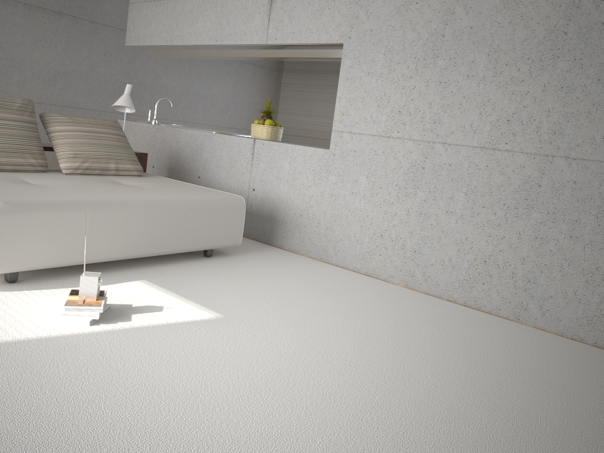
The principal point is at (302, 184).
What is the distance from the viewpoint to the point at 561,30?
3.52 meters

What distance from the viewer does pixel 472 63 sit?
12.8 feet

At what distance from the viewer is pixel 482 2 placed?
12.6 ft

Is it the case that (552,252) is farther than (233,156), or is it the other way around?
(233,156)

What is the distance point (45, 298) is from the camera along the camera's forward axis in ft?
9.77

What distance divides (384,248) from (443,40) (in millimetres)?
1729

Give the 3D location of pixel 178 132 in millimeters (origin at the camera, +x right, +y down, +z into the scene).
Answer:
(-1435, -608, 6057)

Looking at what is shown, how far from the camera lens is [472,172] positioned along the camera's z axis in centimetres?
389

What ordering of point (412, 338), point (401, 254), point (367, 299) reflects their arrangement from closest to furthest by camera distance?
point (412, 338), point (367, 299), point (401, 254)

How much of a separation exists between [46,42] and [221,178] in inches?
131

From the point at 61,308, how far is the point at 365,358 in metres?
1.67

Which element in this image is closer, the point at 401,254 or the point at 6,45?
the point at 401,254

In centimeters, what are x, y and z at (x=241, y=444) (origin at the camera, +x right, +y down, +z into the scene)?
(-21, 92, 184)

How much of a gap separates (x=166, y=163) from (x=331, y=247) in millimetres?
2549

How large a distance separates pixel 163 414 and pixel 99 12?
673 cm

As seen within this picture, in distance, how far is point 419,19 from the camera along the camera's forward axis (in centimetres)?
417

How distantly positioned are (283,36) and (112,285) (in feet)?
9.51

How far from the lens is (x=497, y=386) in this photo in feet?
8.46

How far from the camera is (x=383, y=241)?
436 centimetres

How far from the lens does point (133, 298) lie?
315 centimetres

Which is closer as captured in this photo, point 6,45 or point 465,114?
point 465,114

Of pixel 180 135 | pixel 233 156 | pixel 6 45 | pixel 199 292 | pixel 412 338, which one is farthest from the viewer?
pixel 6 45

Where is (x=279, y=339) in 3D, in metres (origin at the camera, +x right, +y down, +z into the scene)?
(-0.12, 0.84, 2.82)
